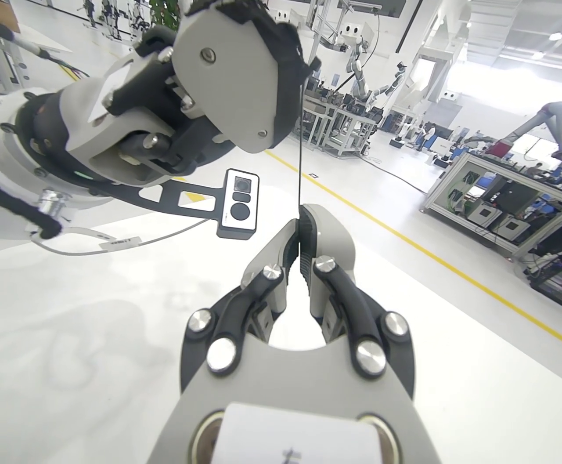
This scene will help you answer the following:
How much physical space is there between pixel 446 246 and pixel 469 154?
1231 mm

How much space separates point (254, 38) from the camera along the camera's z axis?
77mm

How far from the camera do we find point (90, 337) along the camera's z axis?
229 millimetres

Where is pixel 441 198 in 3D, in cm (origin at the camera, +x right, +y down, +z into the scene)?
(205.7, -26.4, 280.7)

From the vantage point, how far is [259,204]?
0.57 meters

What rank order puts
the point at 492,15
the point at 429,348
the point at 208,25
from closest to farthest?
the point at 208,25 → the point at 429,348 → the point at 492,15

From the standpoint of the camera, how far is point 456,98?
5367 mm

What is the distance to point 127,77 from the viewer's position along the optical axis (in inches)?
4.01

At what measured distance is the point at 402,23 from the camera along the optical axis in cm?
474.2

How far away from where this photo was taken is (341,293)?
0.243 feet

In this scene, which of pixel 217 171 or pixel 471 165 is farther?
pixel 471 165

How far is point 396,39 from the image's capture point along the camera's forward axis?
4877 mm

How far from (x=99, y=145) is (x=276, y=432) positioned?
0.13 metres

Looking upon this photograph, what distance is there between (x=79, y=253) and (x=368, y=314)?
1.407 feet

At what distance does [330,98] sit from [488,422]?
14.982 ft

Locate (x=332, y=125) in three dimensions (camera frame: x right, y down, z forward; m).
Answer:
(0.669, -1.796, 3.820)

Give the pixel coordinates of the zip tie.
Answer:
(300, 145)
